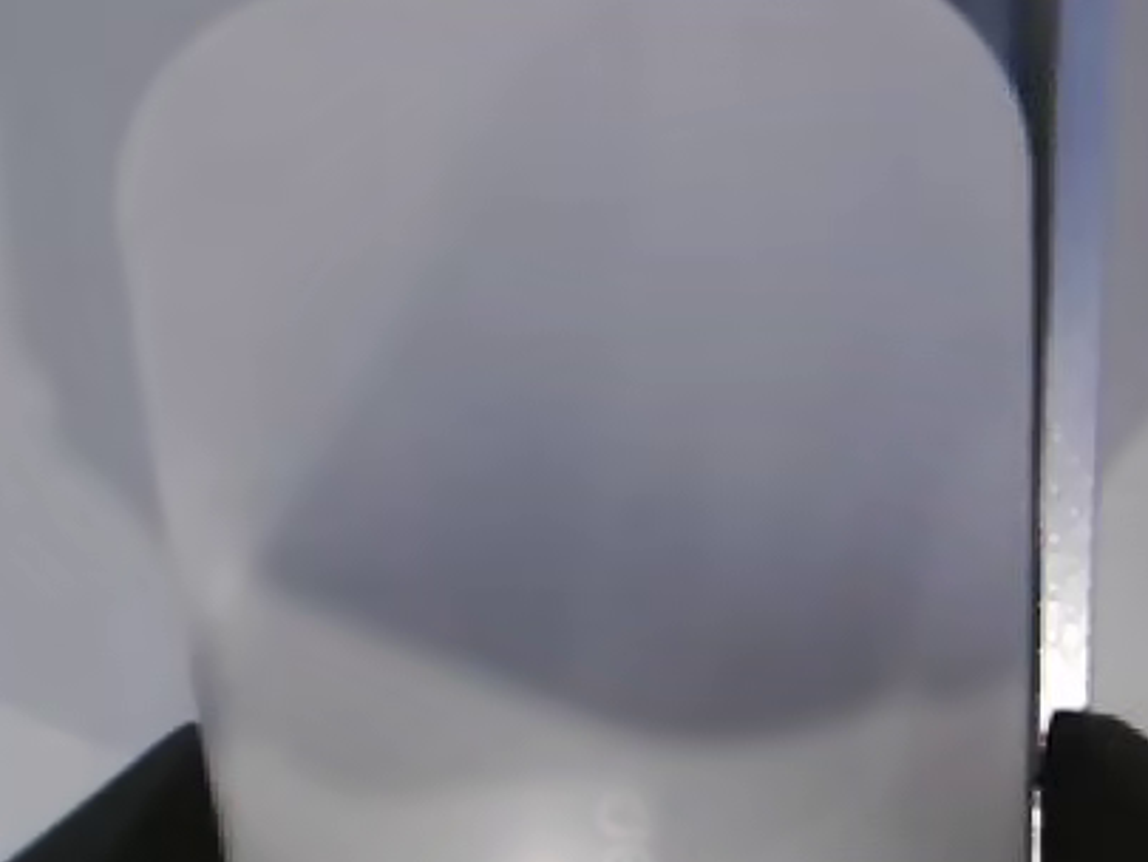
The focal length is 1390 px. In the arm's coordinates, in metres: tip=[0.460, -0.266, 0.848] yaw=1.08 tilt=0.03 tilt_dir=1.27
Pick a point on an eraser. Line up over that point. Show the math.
Eraser: at (596, 596)
Where the gripper would land: (642, 804)
Error right in the picture ≈ -0.004 m
Error up in the picture ≈ 0.026 m
Picture right, in the arm's axes = (cos(yaw), sin(yaw)) = (cos(1.08), sin(1.08)) = (0.471, 0.882)
Picture up, in the arm's axes = (-sin(yaw), cos(yaw)) = (-0.882, 0.471)
Move = error right · picture right + error up · picture up = -0.004 · (0.471, 0.882) + 0.026 · (-0.882, 0.471) = (-0.025, 0.009) m
New position = tip + move = (0.460, -0.266) + (-0.025, 0.009) = (0.435, -0.257) m
Distance to move = √((-0.025)² + 0.009²) = 0.027 m
Lined up before moving (within 0.02 m)? 0.027 ≥ 0.02, so no
